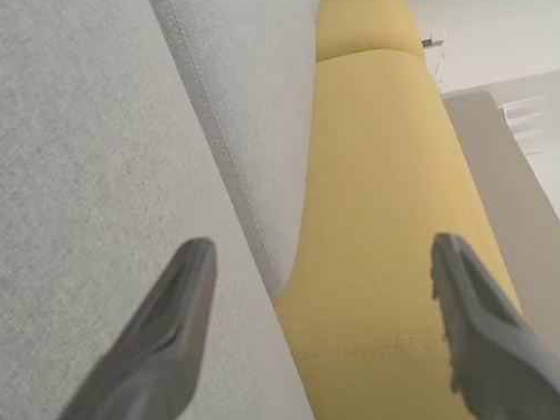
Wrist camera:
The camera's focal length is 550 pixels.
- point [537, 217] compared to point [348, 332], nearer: point [348, 332]
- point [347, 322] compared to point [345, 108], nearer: point [347, 322]
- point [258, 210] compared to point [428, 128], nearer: point [258, 210]
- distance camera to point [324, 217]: 100 cm
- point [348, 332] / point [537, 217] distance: 78 cm
